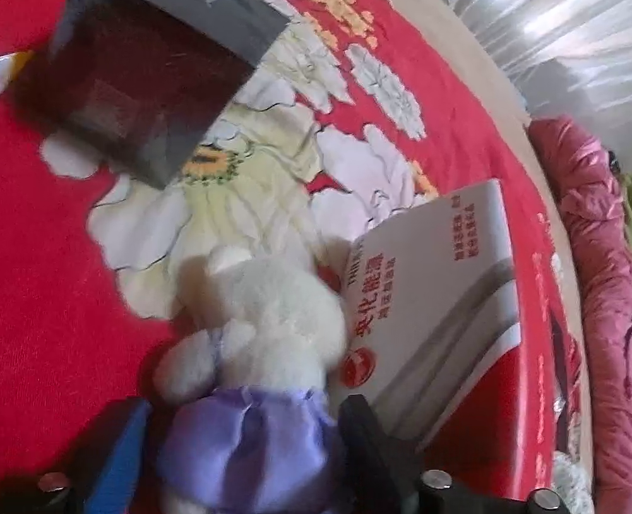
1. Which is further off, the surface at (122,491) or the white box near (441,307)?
white box near (441,307)
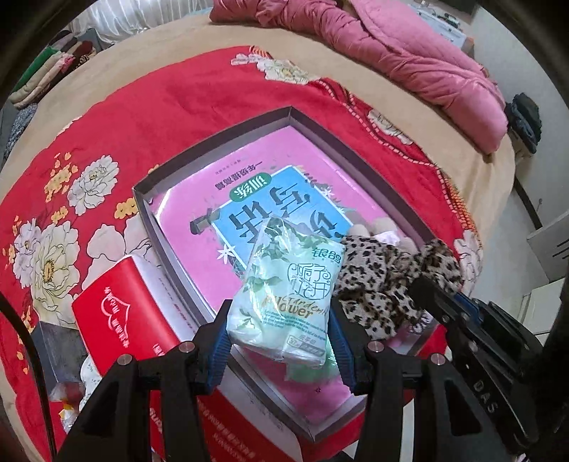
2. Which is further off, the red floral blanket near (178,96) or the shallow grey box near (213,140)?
red floral blanket
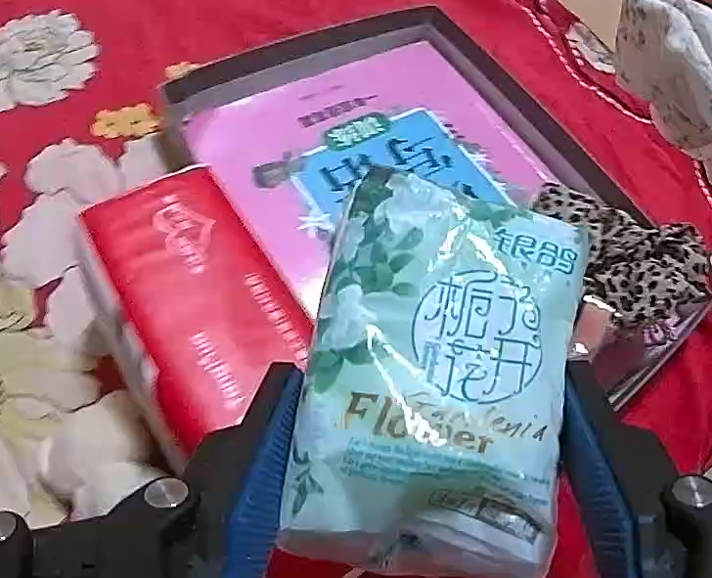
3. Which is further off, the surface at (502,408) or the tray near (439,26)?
tray near (439,26)
